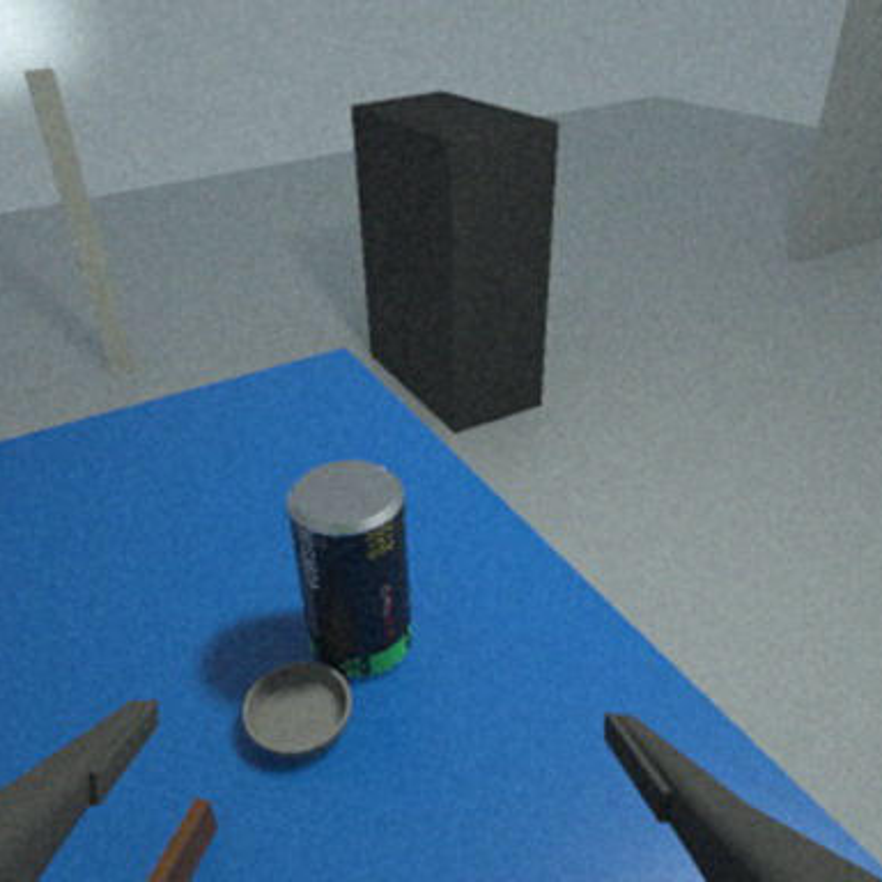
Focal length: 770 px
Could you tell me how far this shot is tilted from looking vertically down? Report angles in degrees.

56

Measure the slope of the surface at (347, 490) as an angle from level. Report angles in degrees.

0

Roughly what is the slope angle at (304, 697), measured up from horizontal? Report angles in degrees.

0

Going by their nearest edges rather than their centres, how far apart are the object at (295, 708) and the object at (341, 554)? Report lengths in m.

0.005

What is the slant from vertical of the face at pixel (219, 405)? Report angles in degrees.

90

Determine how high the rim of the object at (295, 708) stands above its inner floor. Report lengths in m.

0.012

